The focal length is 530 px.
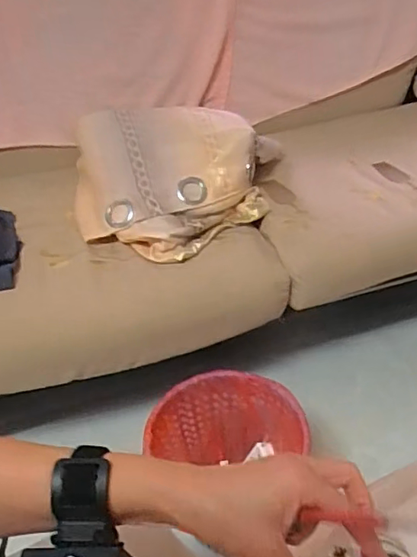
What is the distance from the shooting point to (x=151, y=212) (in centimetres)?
112.6

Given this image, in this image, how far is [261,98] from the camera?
1.478 meters

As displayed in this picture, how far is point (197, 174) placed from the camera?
45.45 inches

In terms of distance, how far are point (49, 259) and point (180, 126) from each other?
419mm

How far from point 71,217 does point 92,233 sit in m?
0.080

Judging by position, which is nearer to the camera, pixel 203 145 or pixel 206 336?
pixel 206 336

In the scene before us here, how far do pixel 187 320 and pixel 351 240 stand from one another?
1.420 feet

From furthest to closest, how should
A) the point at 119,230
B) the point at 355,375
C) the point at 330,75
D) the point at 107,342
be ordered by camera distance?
the point at 330,75
the point at 355,375
the point at 119,230
the point at 107,342

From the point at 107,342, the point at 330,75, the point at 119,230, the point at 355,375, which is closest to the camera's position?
the point at 107,342

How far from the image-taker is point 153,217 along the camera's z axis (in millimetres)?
1121

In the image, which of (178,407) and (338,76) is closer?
(178,407)

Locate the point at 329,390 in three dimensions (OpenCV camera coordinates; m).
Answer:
(0.301, 0.278, 1.294)

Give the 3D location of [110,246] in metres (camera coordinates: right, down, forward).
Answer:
(-0.209, -0.066, 1.134)

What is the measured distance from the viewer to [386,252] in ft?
3.838

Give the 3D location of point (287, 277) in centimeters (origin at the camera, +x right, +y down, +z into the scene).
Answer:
(16.3, -0.1, 108.5)

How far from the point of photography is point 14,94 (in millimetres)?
1523

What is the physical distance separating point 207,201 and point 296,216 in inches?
7.78

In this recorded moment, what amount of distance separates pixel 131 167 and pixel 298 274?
42.9 centimetres

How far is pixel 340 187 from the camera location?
1.282 m

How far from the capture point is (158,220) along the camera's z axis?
1120 millimetres

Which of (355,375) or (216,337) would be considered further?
(355,375)

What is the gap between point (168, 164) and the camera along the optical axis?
1.166 metres

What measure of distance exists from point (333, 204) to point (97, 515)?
3.334 ft
